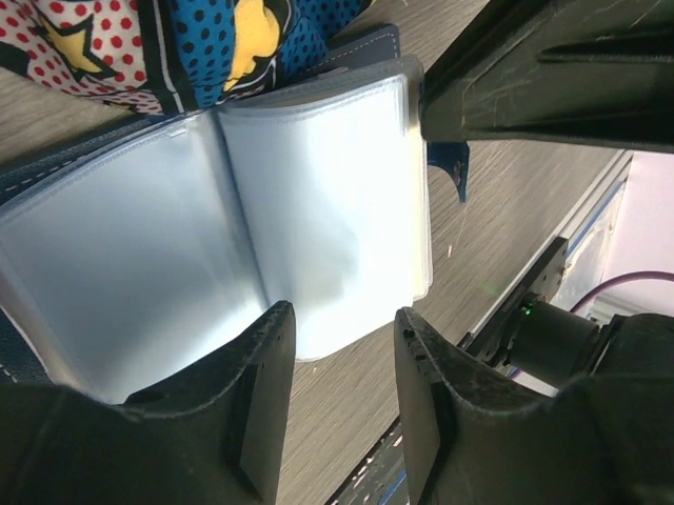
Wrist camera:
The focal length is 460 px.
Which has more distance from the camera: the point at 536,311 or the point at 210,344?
The point at 536,311
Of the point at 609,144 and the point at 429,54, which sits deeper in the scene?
The point at 429,54
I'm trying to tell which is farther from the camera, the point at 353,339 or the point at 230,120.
The point at 353,339
